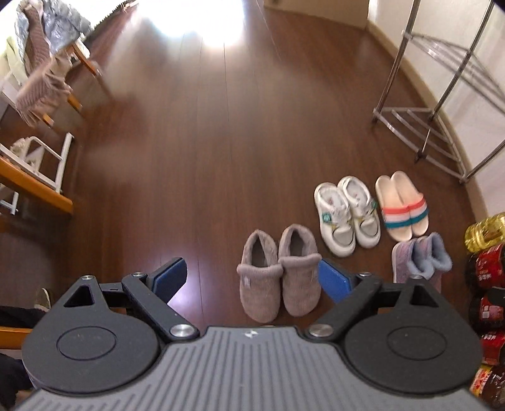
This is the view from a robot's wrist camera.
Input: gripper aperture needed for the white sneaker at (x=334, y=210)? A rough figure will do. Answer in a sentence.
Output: It's about 10 cm across.
